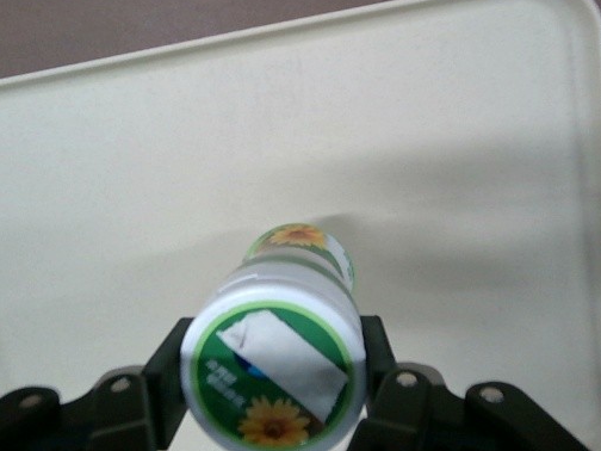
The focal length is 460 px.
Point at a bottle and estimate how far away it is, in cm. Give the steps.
Location: (273, 352)
Edge pixels: (184, 342), (363, 342)
Apparent span = 363 - 184 = 179 px
Actual span ~ 5.0 cm
Depth = focal length * actual span / apparent span = 460 * 5.0 / 179 = 12.8 cm
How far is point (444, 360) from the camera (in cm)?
26.4
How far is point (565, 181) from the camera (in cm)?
24.2
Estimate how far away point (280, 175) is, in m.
0.253
